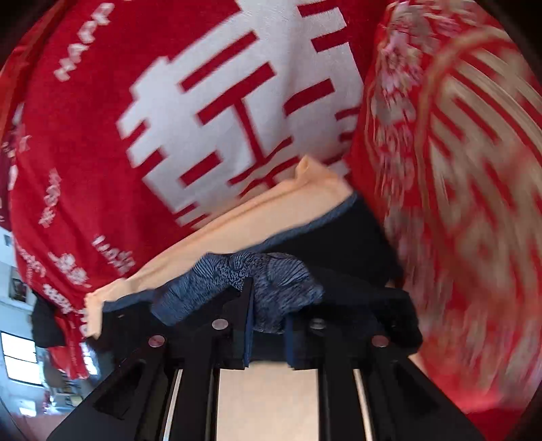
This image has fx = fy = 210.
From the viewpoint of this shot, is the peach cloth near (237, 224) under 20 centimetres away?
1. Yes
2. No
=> 2. No
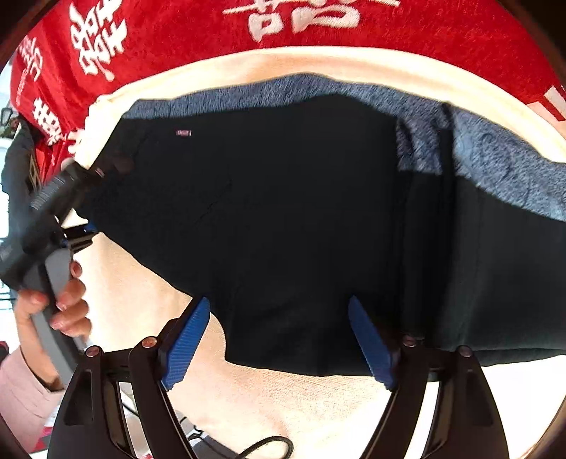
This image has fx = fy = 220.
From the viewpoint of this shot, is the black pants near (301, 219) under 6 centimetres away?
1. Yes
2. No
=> 2. No
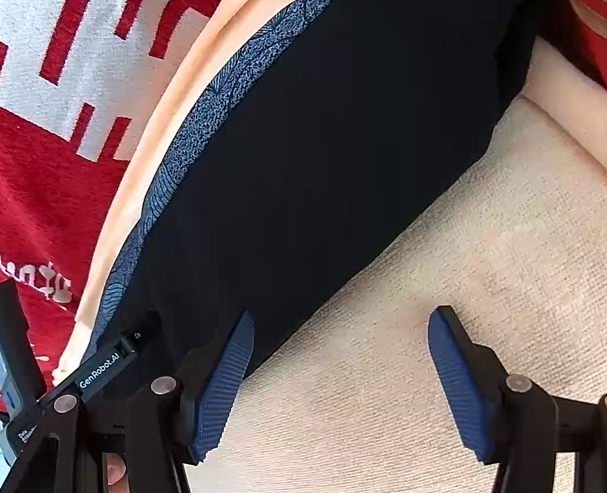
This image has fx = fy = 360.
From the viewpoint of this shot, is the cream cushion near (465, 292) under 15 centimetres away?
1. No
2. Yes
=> 2. Yes
